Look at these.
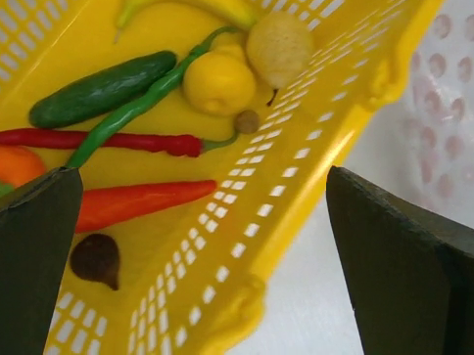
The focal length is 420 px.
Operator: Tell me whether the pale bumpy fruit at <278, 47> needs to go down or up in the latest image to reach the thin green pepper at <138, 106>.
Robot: down
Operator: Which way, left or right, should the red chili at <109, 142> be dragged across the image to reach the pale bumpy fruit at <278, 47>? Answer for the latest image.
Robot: right
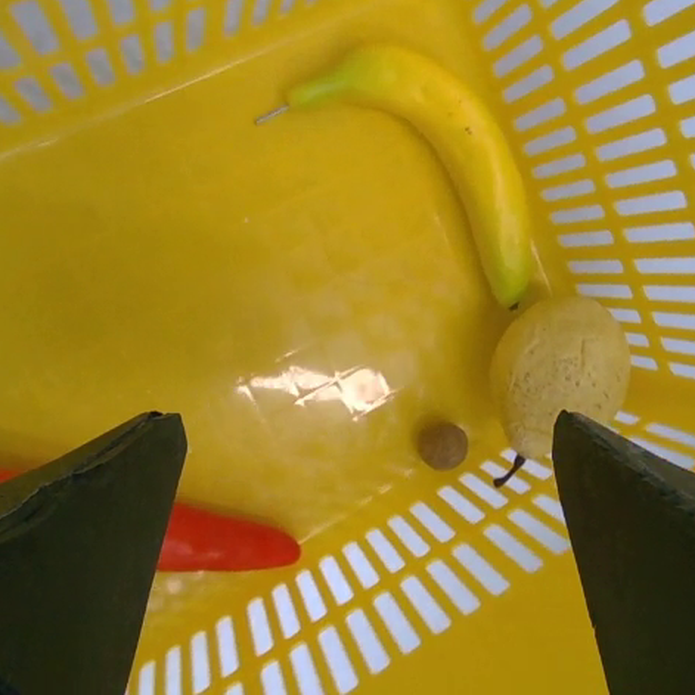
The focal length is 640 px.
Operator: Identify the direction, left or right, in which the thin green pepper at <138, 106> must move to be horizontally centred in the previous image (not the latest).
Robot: right
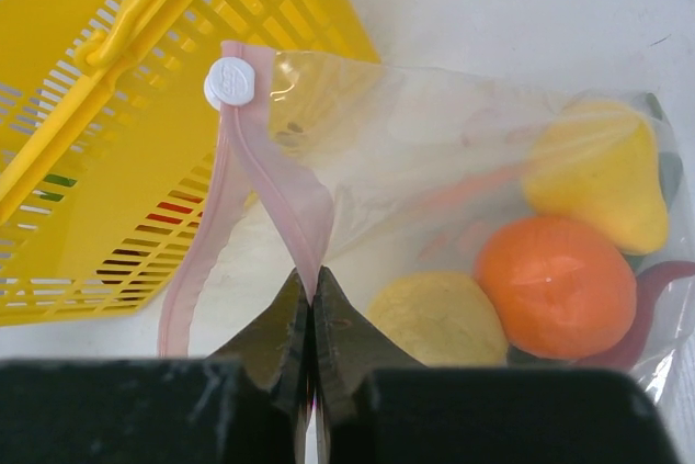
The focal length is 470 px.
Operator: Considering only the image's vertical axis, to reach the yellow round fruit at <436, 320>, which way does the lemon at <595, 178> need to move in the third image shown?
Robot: down
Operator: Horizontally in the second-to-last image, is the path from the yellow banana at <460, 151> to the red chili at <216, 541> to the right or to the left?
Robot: left
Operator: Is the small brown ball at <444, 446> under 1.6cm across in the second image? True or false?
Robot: false
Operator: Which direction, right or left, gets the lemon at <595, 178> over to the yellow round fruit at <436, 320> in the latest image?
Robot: left
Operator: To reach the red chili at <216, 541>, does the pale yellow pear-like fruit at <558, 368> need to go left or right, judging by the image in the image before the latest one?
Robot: left
